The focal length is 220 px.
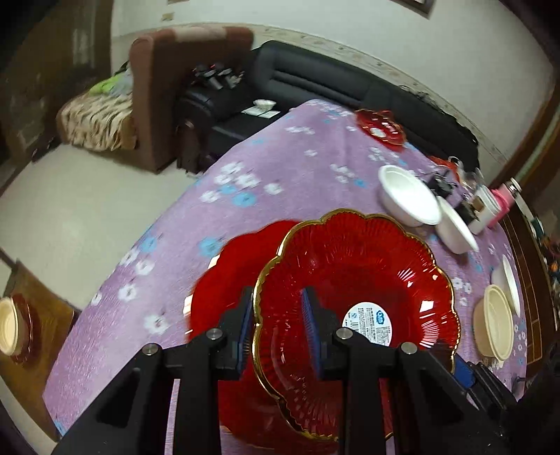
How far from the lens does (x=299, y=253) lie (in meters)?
0.133

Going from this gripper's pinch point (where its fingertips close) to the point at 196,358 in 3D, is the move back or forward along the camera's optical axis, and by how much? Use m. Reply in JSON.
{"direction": "back", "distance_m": 0.067}

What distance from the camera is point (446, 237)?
287 mm

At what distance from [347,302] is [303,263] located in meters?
0.046

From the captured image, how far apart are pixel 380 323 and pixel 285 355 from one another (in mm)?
78

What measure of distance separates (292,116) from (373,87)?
3.545ft

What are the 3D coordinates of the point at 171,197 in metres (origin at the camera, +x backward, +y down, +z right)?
(-1.153, -0.226, -0.640)

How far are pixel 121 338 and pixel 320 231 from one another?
0.608ft

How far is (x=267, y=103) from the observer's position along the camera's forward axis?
3.800ft

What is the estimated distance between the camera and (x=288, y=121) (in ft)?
1.310

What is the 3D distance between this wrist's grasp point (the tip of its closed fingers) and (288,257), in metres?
0.023

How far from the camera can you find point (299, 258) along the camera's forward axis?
13.3cm

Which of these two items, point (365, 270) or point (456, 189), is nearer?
point (365, 270)

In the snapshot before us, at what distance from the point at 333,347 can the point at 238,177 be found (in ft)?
0.768

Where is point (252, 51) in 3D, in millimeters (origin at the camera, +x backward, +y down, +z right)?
(-1085, -1289, -191)

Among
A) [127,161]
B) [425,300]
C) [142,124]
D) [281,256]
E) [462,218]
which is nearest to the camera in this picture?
[281,256]

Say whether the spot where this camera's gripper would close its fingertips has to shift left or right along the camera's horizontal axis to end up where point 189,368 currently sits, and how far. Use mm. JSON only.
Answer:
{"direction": "left", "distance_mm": 31}

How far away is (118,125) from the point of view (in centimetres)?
92.1

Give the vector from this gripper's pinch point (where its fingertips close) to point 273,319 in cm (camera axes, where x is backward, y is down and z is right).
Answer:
(1.5, 1.2, -0.3)

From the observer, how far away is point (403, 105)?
103.4 cm

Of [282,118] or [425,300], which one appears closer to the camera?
[425,300]

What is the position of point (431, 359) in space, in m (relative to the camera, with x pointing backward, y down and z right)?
(-0.059, 0.049, 0.060)

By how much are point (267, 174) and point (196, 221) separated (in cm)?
11.9

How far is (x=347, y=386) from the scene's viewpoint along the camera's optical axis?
5.4 cm

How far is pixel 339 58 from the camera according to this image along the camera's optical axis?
1.109 m

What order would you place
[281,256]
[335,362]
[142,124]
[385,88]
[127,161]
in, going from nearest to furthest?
[335,362]
[281,256]
[142,124]
[385,88]
[127,161]

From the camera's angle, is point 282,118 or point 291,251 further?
point 282,118
